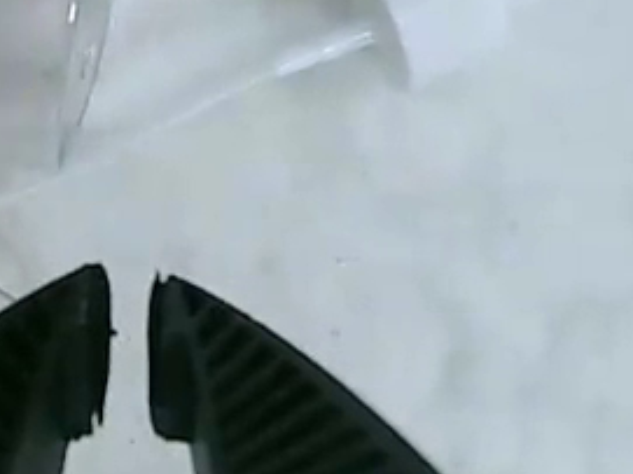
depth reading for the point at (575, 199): 19.5 cm.
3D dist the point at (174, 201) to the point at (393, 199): 3.9 cm.
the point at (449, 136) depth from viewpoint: 19.0 cm.
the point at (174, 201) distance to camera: 18.9 cm.
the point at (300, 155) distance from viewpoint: 18.8 cm.
